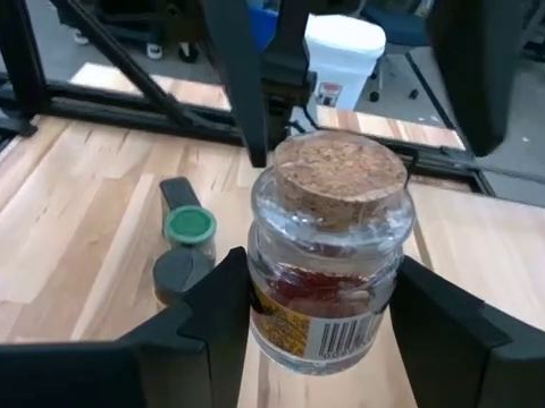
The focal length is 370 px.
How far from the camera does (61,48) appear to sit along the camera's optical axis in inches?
89.69

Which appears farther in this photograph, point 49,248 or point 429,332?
point 49,248

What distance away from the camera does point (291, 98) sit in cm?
53.1

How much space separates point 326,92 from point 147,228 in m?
1.430

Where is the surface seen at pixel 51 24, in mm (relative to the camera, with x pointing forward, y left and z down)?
(2485, 1465, -1195)

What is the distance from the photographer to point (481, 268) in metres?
0.298

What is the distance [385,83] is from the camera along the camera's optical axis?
283.4 centimetres

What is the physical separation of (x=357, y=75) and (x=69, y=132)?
4.460 feet

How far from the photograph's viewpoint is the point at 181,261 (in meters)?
0.297

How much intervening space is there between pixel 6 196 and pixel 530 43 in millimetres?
4743

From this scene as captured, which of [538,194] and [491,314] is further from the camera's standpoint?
[538,194]

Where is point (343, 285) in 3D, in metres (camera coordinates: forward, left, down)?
(0.082, -0.016, 0.018)

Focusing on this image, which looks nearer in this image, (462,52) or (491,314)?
(491,314)

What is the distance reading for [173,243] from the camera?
12.60 inches

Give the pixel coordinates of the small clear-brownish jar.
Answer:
(330,228)

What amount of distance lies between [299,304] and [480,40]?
0.268 ft

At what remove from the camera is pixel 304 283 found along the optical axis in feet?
0.272

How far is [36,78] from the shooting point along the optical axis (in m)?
0.541
